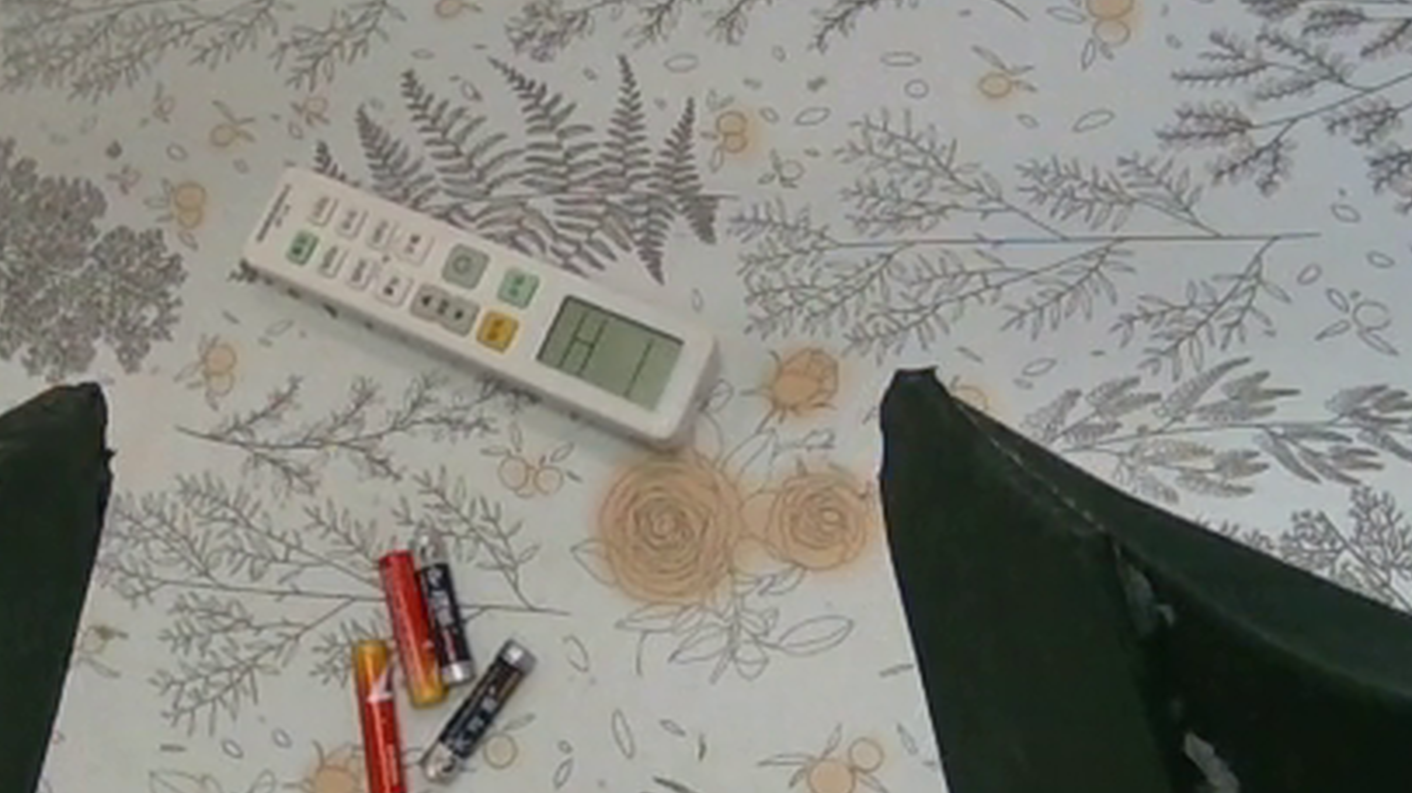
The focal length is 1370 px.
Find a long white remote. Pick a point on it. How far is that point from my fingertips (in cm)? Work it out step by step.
Where the fingertips would meet: pixel (492, 421), depth ~ 14.9 cm
Long white remote: pixel (617, 359), depth ~ 38.7 cm
Forward = object depth - fingertip depth = 38.7 - 14.9 = 23.8 cm
Right of the fingertips ~ 3.3 cm
Down from the fingertips ~ 1.3 cm
Distance = sqrt(forward**2 + right**2 + down**2) = sqrt(23.8**2 + 3.3**2 + 1.3**2) = 24.1 cm
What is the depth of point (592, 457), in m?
0.40
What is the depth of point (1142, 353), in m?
0.37
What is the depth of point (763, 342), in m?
0.40
